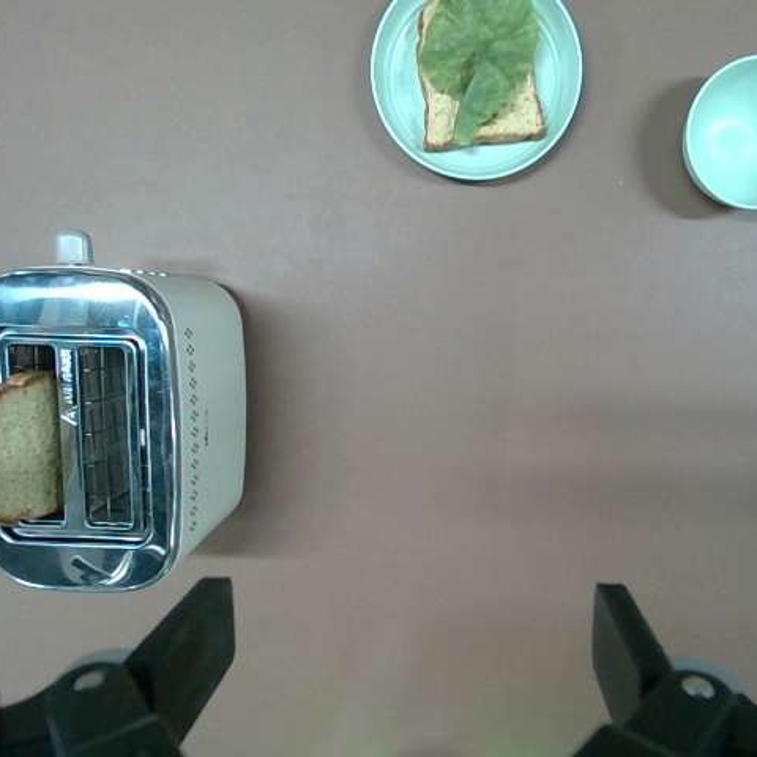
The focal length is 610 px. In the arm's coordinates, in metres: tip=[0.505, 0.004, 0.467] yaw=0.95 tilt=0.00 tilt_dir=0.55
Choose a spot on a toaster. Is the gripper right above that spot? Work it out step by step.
Toaster: pixel (101, 423)
Going straight down, the gripper lands at: (442, 405)
Offset right in the image: about -0.258 m
Offset up in the image: about 0.011 m (measured in the arm's xy plane; from this camera angle, the point appears below the landing spot)
Image right, in the arm's axes = (cos(yaw), sin(yaw)) = (cos(0.95), sin(0.95)) = (0.582, 0.813)
Image up, in the arm's axes = (-sin(yaw), cos(yaw)) = (-0.813, 0.582)
Move = offset right * image right + offset up * image up = -0.258 * (0.582, 0.813) + 0.011 * (-0.813, 0.582) = (-0.159, -0.203) m
Target = tip + move = (0.505, 0.004) + (-0.159, -0.203) = (0.346, -0.199) m
Length of the move = sqrt((-0.159)^2 + (-0.203)^2) = 0.258 m
Lined up (within 0.02 m)? 0.258 >= 0.02, so no
